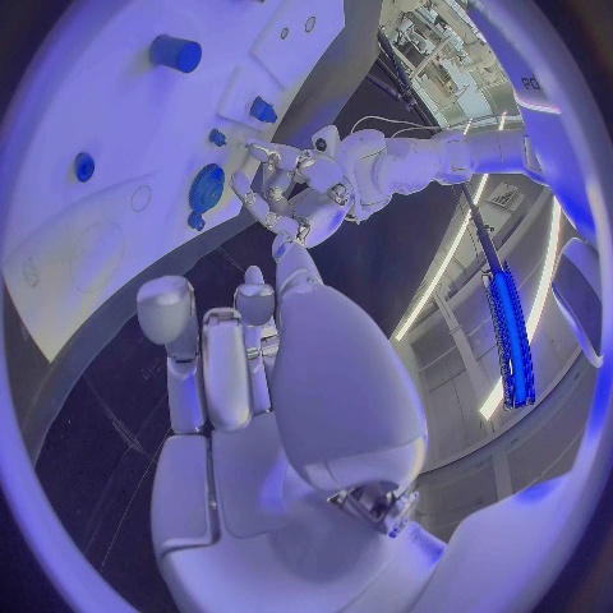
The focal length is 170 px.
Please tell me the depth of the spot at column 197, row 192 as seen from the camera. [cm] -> Its depth is about 17.9 centimeters.
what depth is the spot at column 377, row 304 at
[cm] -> Close to 119.4 centimeters.
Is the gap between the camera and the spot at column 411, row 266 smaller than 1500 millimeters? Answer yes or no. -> yes
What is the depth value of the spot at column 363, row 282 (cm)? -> Approximately 115.1 centimeters.
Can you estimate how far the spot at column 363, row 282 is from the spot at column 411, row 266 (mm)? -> Approximately 410 millimeters.
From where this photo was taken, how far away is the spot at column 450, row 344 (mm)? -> 2146 millimeters or so.
